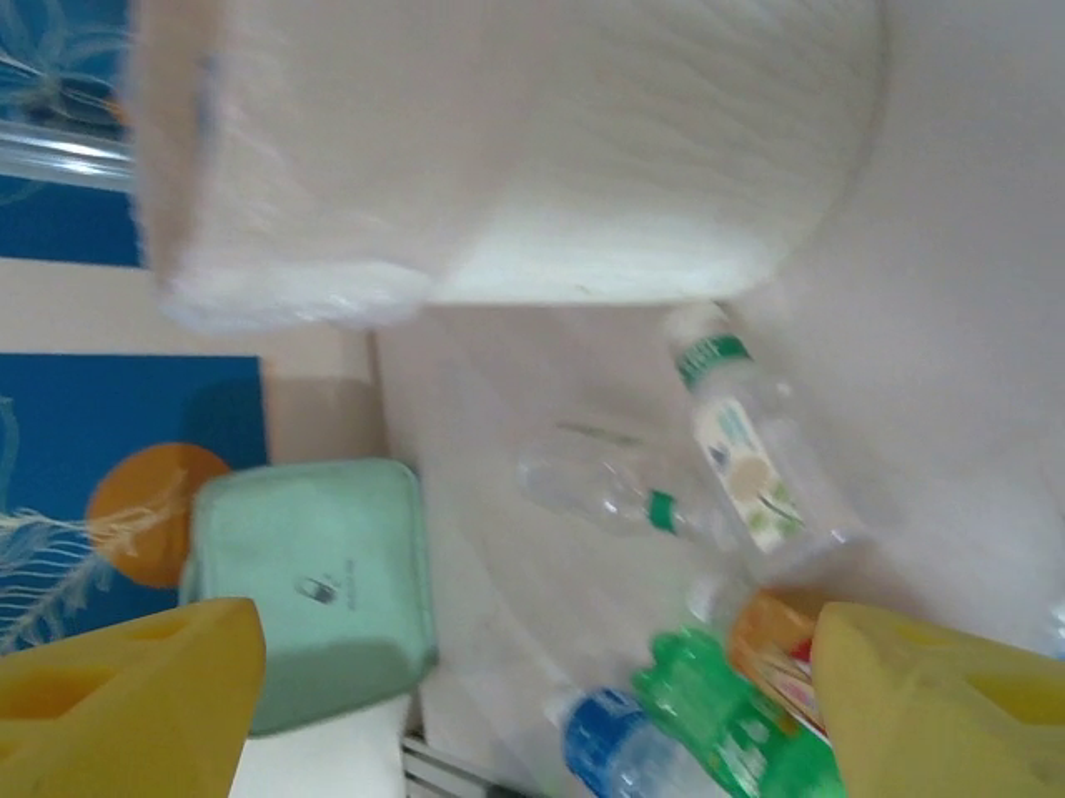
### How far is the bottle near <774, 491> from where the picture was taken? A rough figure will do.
Around 305 mm.

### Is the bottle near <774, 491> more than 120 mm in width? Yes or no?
No.

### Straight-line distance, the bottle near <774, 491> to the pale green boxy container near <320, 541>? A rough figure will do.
Around 500 mm.

